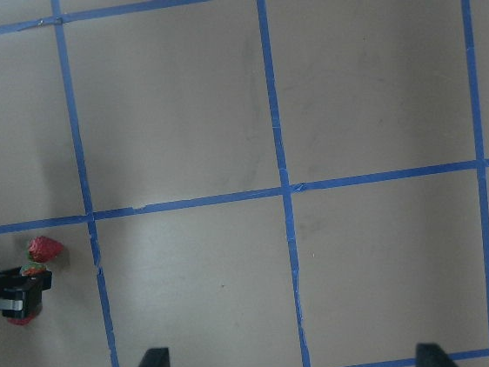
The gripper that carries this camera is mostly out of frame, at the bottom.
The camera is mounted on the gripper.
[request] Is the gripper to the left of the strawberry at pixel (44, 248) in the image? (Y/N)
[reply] N
